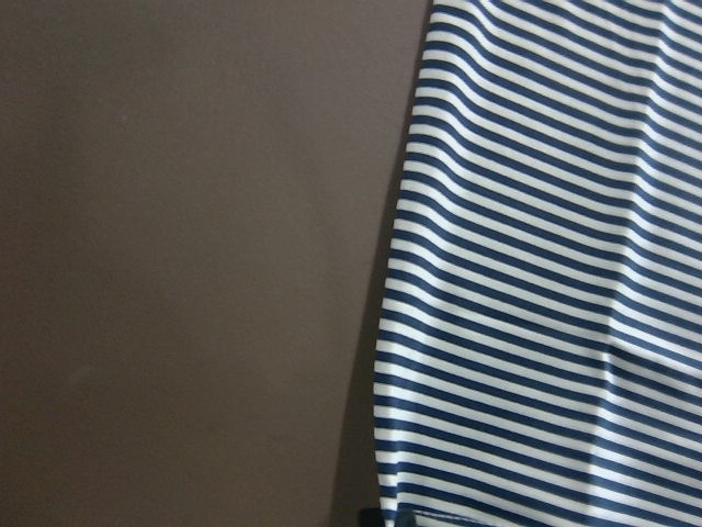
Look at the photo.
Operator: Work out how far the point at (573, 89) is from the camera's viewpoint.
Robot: 18.6 cm from the camera.
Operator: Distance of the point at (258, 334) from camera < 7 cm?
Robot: no
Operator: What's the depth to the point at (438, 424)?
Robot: Approximately 17.3 cm.
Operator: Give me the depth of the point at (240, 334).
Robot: Depth: 16.4 cm.
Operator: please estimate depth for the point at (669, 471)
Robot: It's about 18.6 cm away.
